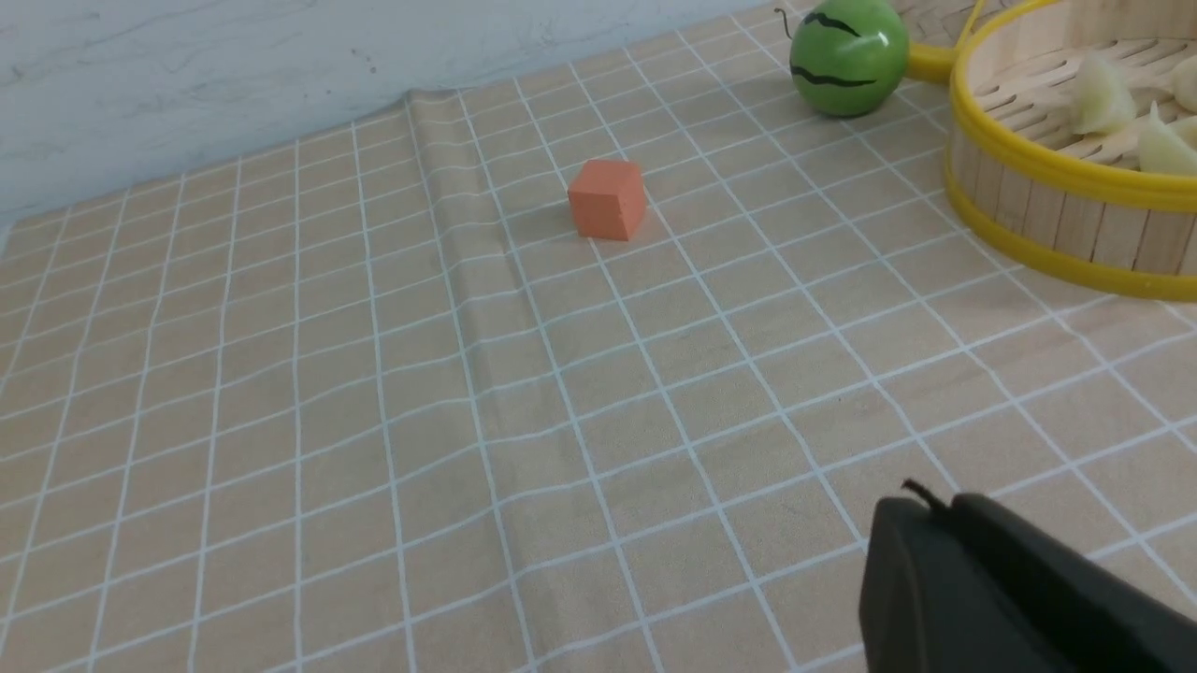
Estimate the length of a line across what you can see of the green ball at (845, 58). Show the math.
Actual span ≈ 7.3 cm
Edges: (790, 58), (907, 58)
Apparent span = 907 - 790 = 117 px
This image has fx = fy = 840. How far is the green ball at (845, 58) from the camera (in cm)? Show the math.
Distance from the camera = focal length * actual span / apparent span = 840 * 7.3 / 117 = 52.4 cm
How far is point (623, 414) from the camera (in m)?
0.424
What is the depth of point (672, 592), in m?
0.348
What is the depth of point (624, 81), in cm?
68.0
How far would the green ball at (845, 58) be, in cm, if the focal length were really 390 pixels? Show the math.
Distance from the camera = focal length * actual span / apparent span = 390 * 7.3 / 117 = 24.3 cm
